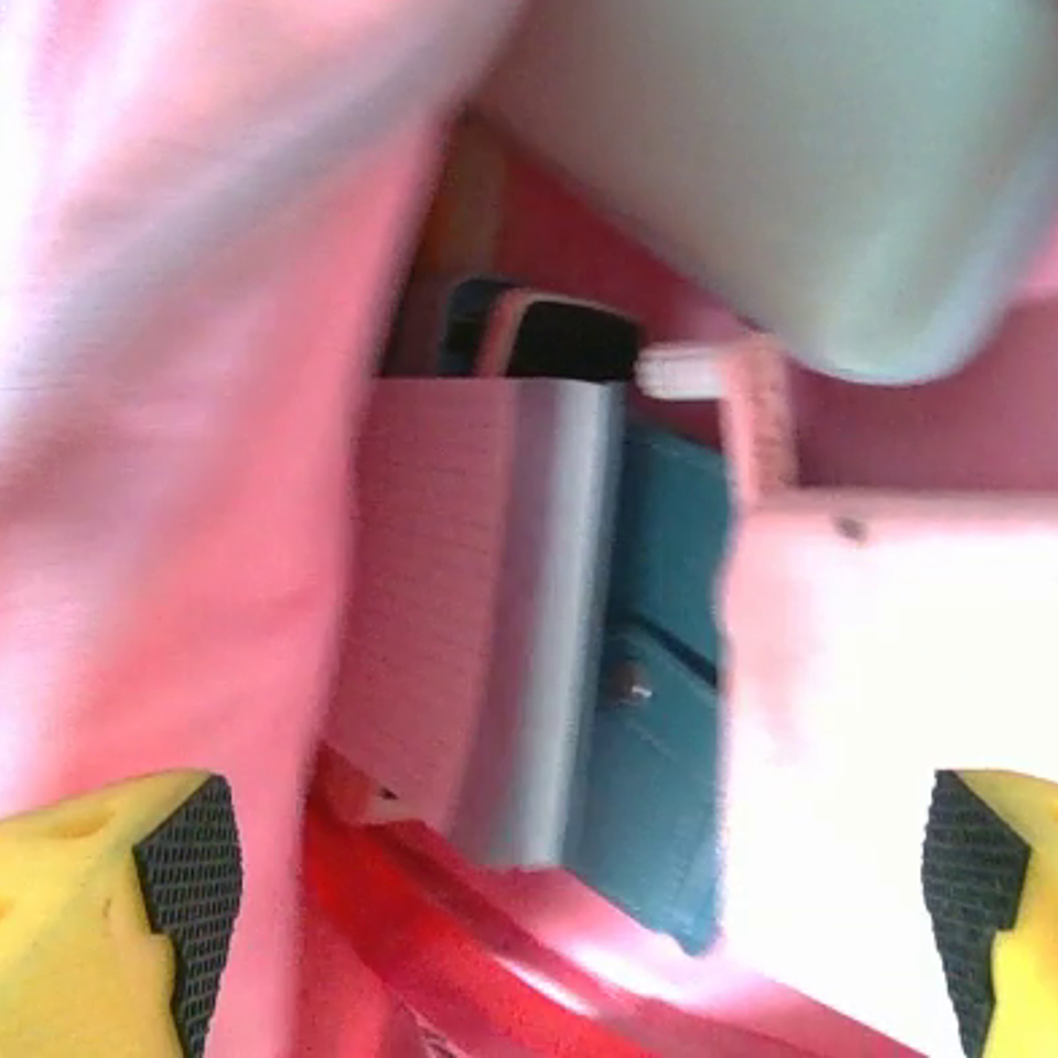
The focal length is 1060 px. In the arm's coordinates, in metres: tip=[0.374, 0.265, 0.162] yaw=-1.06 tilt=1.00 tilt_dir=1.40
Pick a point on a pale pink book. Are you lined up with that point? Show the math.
Pale pink book: at (954, 738)
Where the gripper would land if it went straight down: (1013, 723)
Offset right in the image ~ -0.009 m
Offset up in the image ~ -0.003 m
Image right, in the arm's axes = (cos(yaw), sin(yaw)) = (cos(-1.06), sin(-1.06)) = (0.489, -0.872)
Image up, in the arm's axes = (-sin(yaw), cos(yaw)) = (0.872, 0.489)
Move = offset right * image right + offset up * image up = -0.009 * (0.489, -0.872) + (-0.003) * (0.872, 0.489) = (-0.007, 0.006) m
New position = tip + move = (0.374, 0.265) + (-0.007, 0.006) = (0.367, 0.271) m
Length of the move = sqrt((-0.007)**2 + 0.006**2) = 0.009 m
Lined up (within 0.02 m)? 0.009 < 0.02, so yes
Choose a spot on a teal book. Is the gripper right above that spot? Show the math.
Teal book: at (671, 685)
Where the gripper would land if it went straight down: (1013, 723)
Offset right in the image ~ -0.084 m
Offset up in the image ~ -0.005 m (measured parallel to the ground, though from here the point appears above the landing spot)
Image right, in the arm's axes = (cos(yaw), sin(yaw)) = (cos(-1.06), sin(-1.06)) = (0.489, -0.872)
Image up, in the arm's axes = (-sin(yaw), cos(yaw)) = (0.872, 0.489)
Move = offset right * image right + offset up * image up = -0.084 * (0.489, -0.872) + (-0.005) * (0.872, 0.489) = (-0.045, 0.071) m
New position = tip + move = (0.374, 0.265) + (-0.045, 0.071) = (0.329, 0.336) m
Length of the move = sqrt((-0.045)**2 + 0.071**2) = 0.084 m
Lined up (within 0.02 m)? 0.084 >= 0.02, so no
